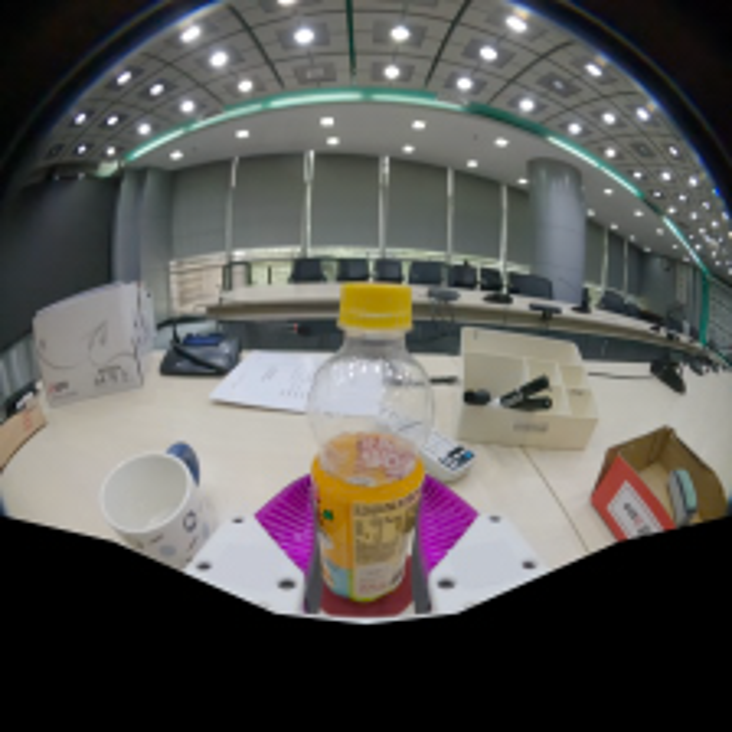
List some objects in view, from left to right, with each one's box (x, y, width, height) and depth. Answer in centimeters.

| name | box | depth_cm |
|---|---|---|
| white paper | [209, 350, 121, 62] | 50.3 |
| black office chair | [288, 258, 39, 26] | 423.4 |
| black office chair | [337, 258, 32, 23] | 446.5 |
| black office chair | [373, 258, 29, 26] | 471.0 |
| black office chair | [408, 261, 33, 23] | 469.7 |
| white remote control | [422, 431, 52, 53] | 29.5 |
| black office chair | [448, 261, 29, 30] | 497.4 |
| beige organizer box | [458, 327, 140, 121] | 40.9 |
| black office chair | [480, 268, 23, 23] | 523.8 |
| black marker | [500, 376, 49, 32] | 31.5 |
| black office chair | [510, 271, 42, 30] | 289.9 |

